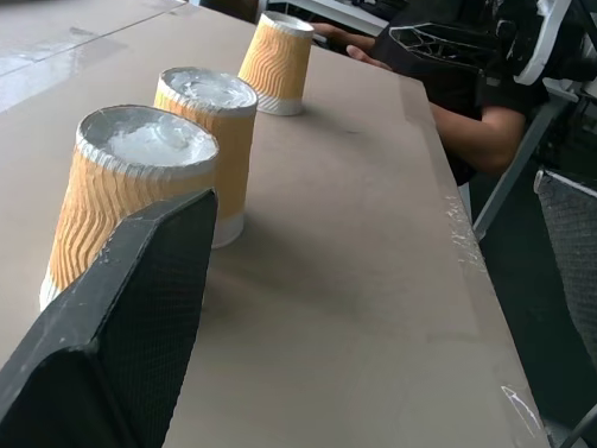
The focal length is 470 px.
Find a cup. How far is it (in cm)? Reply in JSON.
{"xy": [275, 65], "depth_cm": 44.4}
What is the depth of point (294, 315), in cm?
24.7
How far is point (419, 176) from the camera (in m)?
0.446
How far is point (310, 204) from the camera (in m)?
0.345
